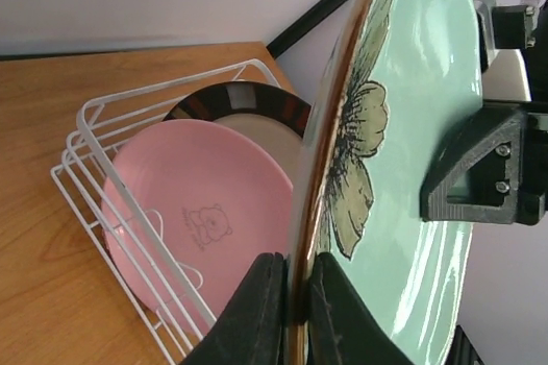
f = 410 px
Q1. What is the fingertip distance to the mint-green plate at (402, 72)?
A1. approx 96 millimetres

Q2. How far the fingers are from the pink plate at (213, 194)?
A2. approx 277 millimetres

Q3. How far forward of the tool tip is the rack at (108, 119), along the tool axis?
A3. Still 360 millimetres.

Q4. Should the end effector go left or right so it's aligned with the rack?
A4. left

